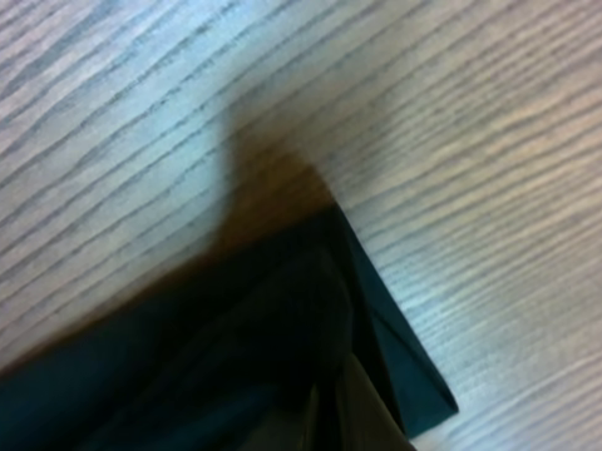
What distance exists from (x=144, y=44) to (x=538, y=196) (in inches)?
7.56

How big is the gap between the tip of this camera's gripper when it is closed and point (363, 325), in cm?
12.3

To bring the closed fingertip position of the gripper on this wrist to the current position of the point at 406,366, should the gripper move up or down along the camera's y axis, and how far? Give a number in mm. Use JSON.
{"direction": "down", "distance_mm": 45}

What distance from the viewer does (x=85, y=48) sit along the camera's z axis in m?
0.16

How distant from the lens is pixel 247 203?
18.8 centimetres

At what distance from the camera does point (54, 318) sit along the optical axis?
0.662 ft

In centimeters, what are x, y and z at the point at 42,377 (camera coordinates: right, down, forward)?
(-13.0, 7.7, 21.2)

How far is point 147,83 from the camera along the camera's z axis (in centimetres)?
16.8

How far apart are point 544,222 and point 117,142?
20.7cm

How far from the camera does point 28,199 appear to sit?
0.18m

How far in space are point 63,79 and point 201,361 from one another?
14.3 centimetres

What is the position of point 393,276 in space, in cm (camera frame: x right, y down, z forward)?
(4.7, 2.6, 20.6)

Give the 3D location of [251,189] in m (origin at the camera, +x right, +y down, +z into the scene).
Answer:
(-0.022, -0.016, 0.186)

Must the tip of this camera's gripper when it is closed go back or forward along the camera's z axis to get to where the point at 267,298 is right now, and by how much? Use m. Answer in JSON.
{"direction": "forward", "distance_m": 0.109}

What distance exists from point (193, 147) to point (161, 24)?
0.05 m

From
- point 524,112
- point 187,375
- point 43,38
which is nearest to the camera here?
point 43,38

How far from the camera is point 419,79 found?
0.570 ft

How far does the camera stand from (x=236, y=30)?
0.535ft

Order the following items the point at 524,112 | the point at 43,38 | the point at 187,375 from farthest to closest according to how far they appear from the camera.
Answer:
1. the point at 187,375
2. the point at 524,112
3. the point at 43,38

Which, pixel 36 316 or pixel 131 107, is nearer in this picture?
pixel 131 107

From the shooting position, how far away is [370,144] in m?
0.18

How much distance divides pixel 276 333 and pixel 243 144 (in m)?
0.10

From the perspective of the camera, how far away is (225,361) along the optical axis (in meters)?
0.21

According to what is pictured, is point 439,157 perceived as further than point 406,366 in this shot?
No

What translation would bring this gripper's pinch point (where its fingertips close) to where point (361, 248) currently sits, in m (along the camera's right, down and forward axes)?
(0.024, -0.023, 0.105)

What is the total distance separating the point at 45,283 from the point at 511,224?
227 millimetres

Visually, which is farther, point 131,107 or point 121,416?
point 121,416
